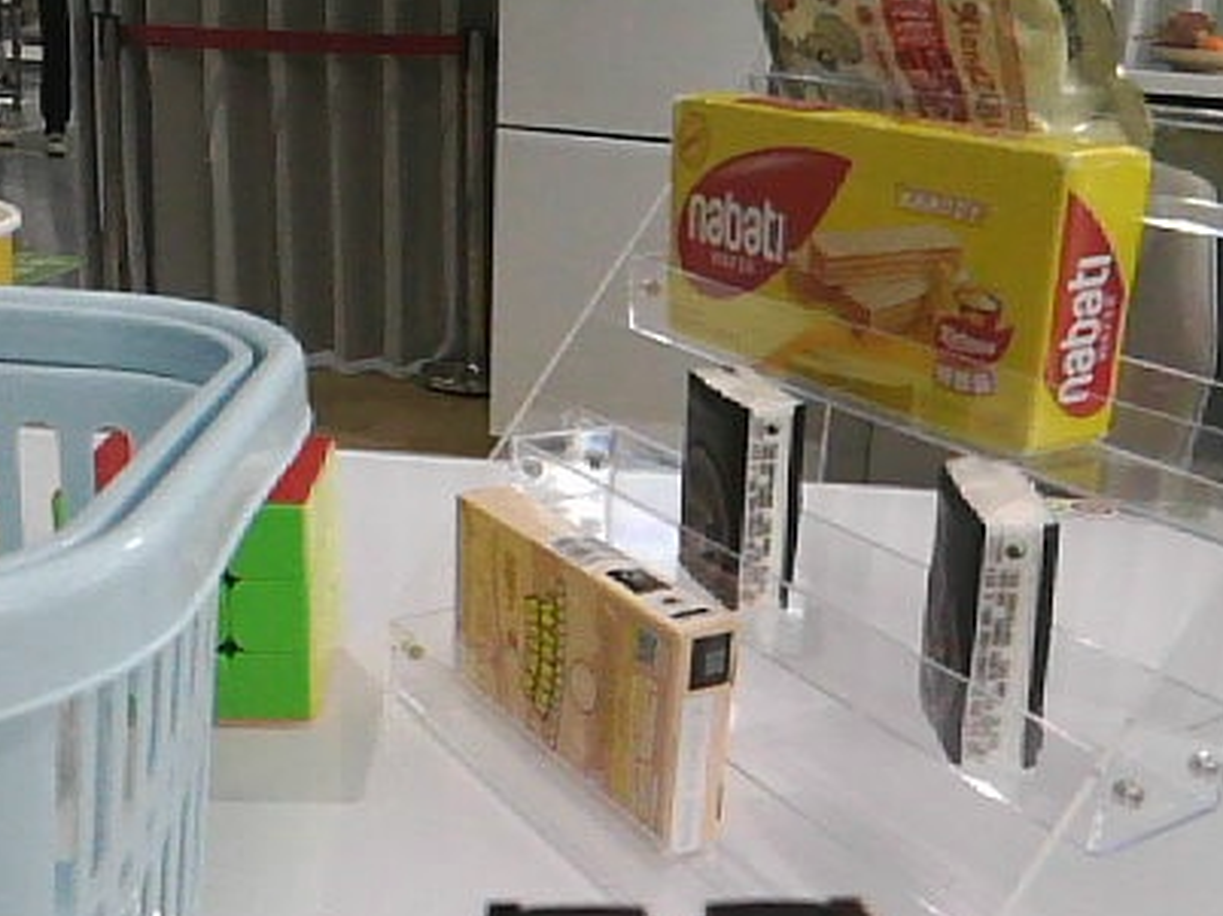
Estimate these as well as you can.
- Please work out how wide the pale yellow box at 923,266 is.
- 9.2 centimeters
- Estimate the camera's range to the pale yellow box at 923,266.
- 47.7 centimeters
